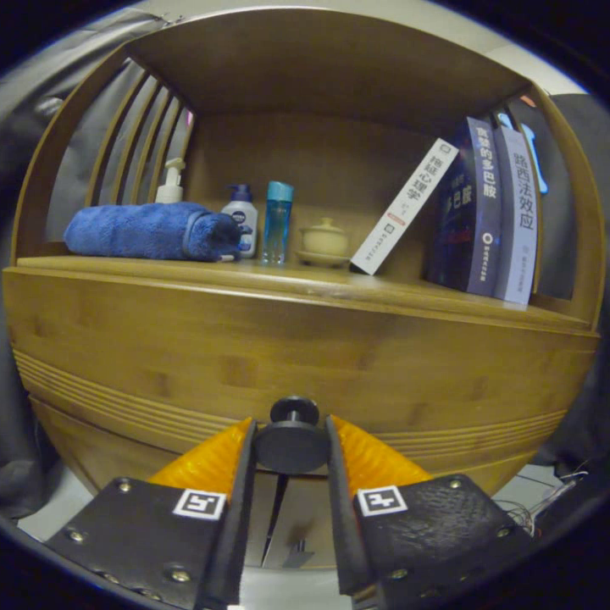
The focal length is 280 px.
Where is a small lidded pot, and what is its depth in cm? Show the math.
Position in the image: (325, 241)
Edge pixels: (301, 240), (348, 244)
Apparent span = √((348 - 301)² + (244 - 240)²) = 47 px
True span ≈ 6.9 cm
Depth = focal length × true span / apparent span = 280 × 6.9 / 47 = 41.1 cm
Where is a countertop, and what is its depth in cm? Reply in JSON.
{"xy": [336, 285], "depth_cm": 14.8}
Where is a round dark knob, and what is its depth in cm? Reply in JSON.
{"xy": [291, 440], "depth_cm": 11.6}
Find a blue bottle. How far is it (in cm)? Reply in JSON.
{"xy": [277, 222], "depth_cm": 40.4}
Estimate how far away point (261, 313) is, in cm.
13.8
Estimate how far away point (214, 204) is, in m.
0.480
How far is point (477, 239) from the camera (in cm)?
24.5
